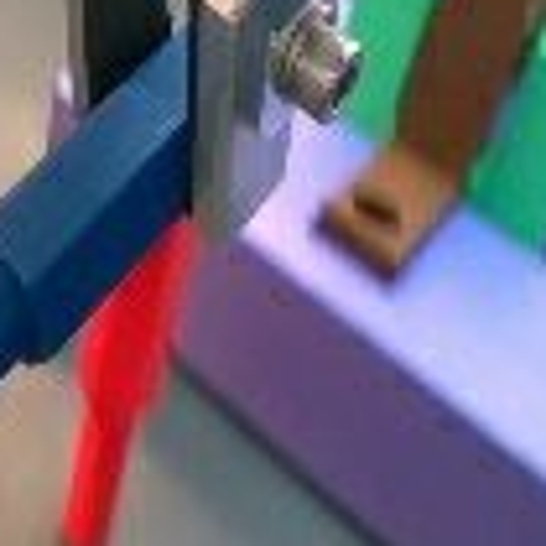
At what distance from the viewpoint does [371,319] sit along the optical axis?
266 mm

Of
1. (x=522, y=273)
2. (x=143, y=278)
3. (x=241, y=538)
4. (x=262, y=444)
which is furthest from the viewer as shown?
(x=522, y=273)

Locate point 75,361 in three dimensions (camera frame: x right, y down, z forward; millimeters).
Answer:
(-71, 24, 286)

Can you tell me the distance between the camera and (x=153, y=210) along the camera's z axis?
0.142 m

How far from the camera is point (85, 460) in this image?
0.222 metres

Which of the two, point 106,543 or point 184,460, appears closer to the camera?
point 106,543

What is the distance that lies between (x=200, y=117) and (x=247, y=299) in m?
0.145

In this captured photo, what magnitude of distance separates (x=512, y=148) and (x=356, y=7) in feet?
0.243

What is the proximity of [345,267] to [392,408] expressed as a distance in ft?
0.130

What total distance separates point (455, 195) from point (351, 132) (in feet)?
0.173

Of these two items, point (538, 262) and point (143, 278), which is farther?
point (538, 262)

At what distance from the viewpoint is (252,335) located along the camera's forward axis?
28.3 cm

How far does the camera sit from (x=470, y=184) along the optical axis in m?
0.338

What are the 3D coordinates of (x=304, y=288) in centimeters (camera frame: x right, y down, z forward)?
(0.9, 0.4, 26.9)

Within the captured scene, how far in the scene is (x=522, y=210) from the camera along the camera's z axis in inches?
13.08

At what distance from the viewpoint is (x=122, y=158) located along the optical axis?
13.7 cm

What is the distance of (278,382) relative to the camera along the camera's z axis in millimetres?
283

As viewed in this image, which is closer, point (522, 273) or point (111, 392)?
point (111, 392)

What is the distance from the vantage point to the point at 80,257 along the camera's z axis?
0.424 feet

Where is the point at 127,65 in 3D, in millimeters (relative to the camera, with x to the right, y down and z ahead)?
(-28, -30, 156)

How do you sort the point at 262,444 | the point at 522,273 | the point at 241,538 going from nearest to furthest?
1. the point at 241,538
2. the point at 262,444
3. the point at 522,273

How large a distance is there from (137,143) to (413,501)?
0.535 feet
